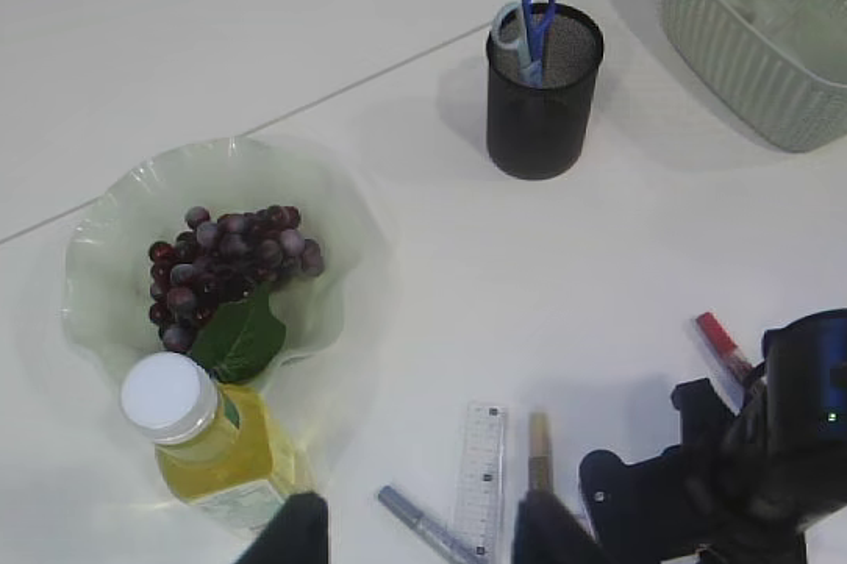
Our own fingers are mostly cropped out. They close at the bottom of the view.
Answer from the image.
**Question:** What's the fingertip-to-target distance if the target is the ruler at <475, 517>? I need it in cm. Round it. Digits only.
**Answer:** 41

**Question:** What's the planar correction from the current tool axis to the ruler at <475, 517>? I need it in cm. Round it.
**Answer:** 4 right and 22 down

